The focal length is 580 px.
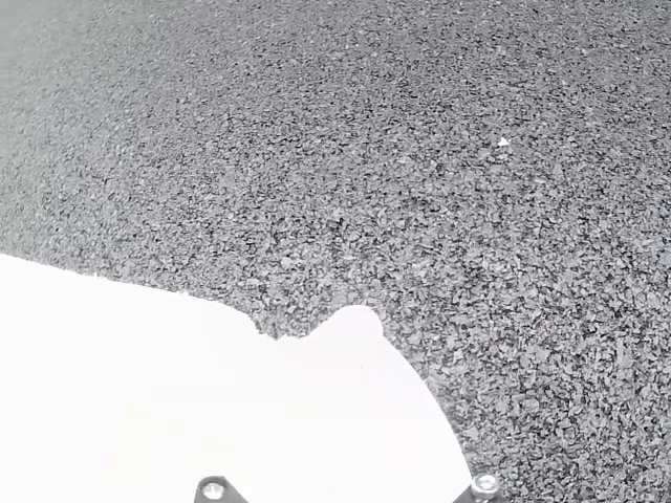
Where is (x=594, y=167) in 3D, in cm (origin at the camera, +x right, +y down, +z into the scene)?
(6.1, -2.3, 12.6)

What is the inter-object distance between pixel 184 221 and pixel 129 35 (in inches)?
5.04

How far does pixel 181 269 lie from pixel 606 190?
10.7 cm

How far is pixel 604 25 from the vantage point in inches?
5.94

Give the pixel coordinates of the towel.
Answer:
[106, 367]

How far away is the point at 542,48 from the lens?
0.15m

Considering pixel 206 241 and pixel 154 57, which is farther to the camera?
pixel 154 57

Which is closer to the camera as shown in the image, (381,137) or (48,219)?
(381,137)

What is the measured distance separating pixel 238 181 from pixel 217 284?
0.03m

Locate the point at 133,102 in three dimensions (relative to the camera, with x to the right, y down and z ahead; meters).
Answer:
(-0.077, -0.059, 0.192)

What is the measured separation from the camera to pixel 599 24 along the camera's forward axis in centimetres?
15.2

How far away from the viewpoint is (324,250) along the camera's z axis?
0.14 m

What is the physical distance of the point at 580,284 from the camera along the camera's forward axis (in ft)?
0.37

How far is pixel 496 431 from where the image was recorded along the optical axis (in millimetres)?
102

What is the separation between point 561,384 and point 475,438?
20 mm

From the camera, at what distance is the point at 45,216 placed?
0.572 ft

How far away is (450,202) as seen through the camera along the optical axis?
0.434 ft

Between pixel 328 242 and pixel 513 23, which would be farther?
pixel 513 23
